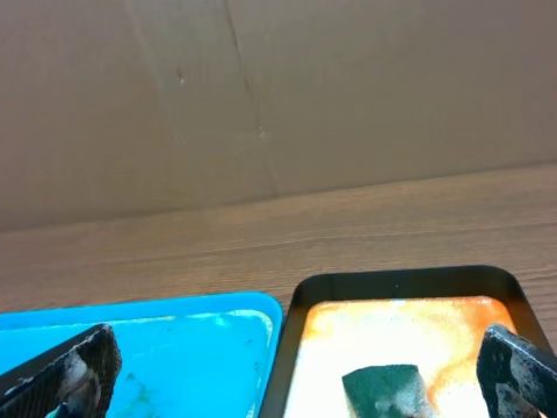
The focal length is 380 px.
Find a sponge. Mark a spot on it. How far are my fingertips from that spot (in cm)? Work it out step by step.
Where the fingertips would meet: pixel (295, 345), depth ≈ 9.5 cm
Sponge: pixel (385, 389), depth ≈ 24.6 cm
Forward = object depth - fingertip depth = 24.6 - 9.5 = 15.1 cm
Right of the fingertips ≈ 5.9 cm
Down from the fingertips ≈ 8.5 cm
Straight-line distance = √(forward² + right² + down²) = √(15.1² + 5.9² + 8.5²) = 18.3 cm
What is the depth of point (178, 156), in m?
0.651
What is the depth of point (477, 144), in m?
0.567
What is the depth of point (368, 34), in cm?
51.8
